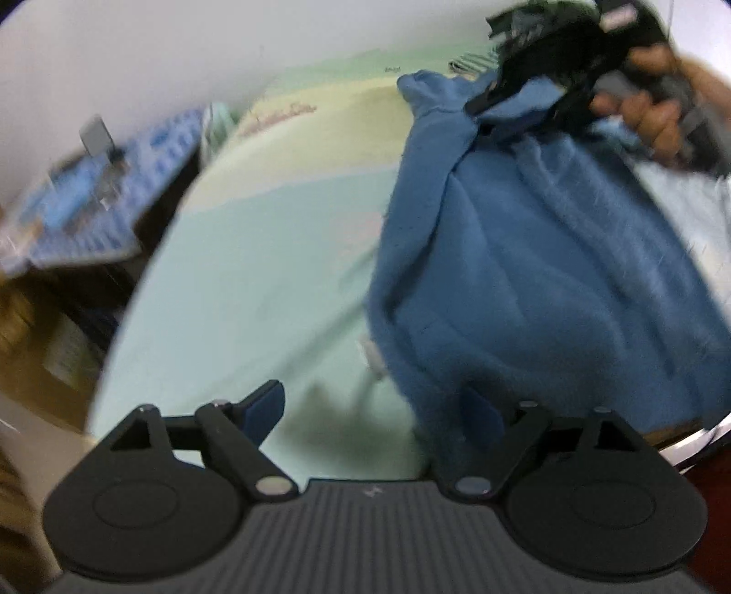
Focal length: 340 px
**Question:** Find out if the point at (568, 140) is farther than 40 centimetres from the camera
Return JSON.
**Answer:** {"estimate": false}

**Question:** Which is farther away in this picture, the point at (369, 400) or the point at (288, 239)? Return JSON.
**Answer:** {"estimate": "point at (288, 239)"}

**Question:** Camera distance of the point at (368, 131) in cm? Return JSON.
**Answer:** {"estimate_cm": 35.9}

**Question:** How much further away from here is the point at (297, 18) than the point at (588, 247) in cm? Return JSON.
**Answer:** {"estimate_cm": 32.4}

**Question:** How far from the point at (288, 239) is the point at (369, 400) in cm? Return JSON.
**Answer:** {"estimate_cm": 14.6}

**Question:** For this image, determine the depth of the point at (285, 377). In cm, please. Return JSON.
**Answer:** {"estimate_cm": 18.7}

